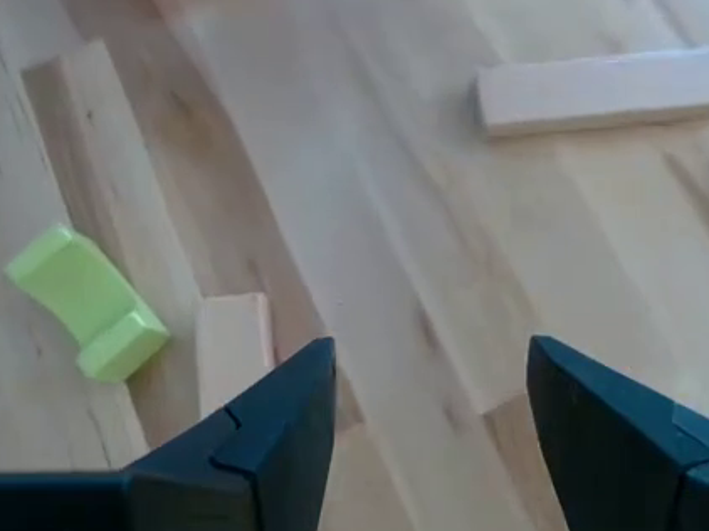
[request] With respect to the TCP, which is closer, the green block at [91, 304] or the tan block at [231, 353]?
[reply] the tan block
